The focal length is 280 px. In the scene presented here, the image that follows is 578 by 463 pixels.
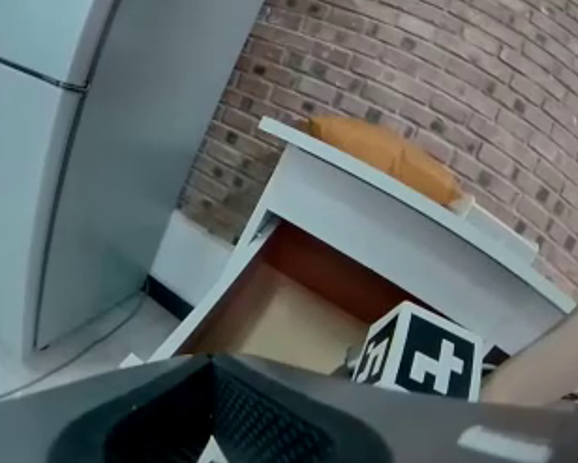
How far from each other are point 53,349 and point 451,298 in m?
0.92

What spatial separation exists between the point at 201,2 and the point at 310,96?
419 mm

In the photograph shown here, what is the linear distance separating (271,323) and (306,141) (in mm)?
254

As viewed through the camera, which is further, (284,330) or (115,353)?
(115,353)

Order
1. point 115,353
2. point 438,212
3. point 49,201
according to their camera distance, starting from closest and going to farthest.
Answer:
point 438,212
point 49,201
point 115,353

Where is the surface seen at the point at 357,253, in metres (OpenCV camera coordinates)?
(0.076, 0.025, 0.321)

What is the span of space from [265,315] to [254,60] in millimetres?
774

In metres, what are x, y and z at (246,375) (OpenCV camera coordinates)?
(-0.012, 0.049, 0.089)

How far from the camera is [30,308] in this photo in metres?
0.43

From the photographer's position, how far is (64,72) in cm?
27.1

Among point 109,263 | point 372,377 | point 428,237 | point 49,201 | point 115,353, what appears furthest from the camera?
point 115,353

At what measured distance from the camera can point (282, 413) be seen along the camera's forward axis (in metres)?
0.07

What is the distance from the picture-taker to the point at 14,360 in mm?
485

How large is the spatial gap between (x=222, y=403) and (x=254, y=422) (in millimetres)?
20

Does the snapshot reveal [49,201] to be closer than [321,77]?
Yes

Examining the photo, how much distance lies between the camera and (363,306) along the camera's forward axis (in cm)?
44.1

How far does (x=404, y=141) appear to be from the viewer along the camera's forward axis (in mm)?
659

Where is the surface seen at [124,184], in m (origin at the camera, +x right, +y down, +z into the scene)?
(-0.365, -0.107, 0.557)

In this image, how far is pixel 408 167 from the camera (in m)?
0.64

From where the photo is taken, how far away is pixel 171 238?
0.95m

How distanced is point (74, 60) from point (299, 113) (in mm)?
644

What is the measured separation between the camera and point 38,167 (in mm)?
314

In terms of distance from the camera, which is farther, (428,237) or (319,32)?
(319,32)
